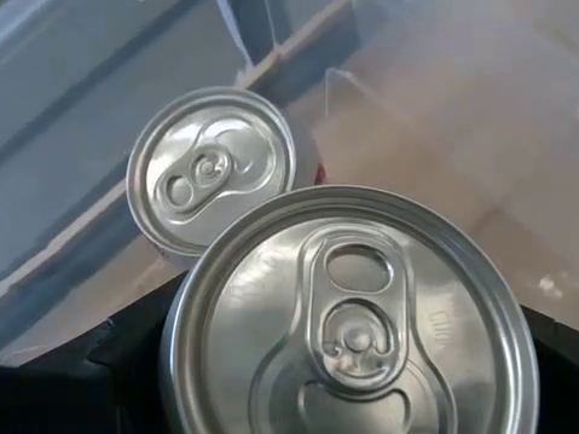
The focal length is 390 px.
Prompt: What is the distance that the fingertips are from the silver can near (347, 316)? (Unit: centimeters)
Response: Approximately 3.6 centimeters.

